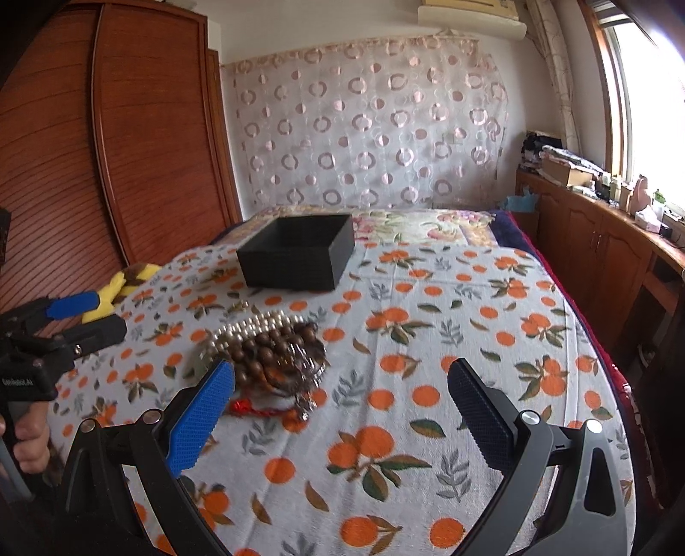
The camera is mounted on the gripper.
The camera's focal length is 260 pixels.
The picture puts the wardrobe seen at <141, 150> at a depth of 72.3 centimetres.
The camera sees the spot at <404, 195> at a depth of 204.9 centimetres.
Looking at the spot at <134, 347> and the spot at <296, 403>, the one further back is the spot at <134, 347>.
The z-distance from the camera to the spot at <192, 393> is 7.6 centimetres.
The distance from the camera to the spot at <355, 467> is 14.3 centimetres.
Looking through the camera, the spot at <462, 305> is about 26.9 centimetres away.
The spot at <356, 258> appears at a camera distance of 38.1 centimetres.
